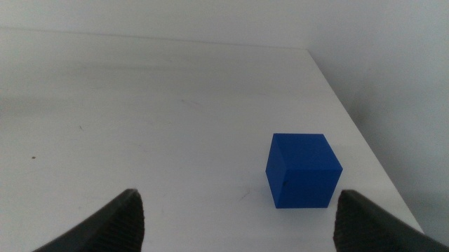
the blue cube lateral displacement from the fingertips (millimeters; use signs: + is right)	+61
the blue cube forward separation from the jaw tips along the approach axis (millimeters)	142
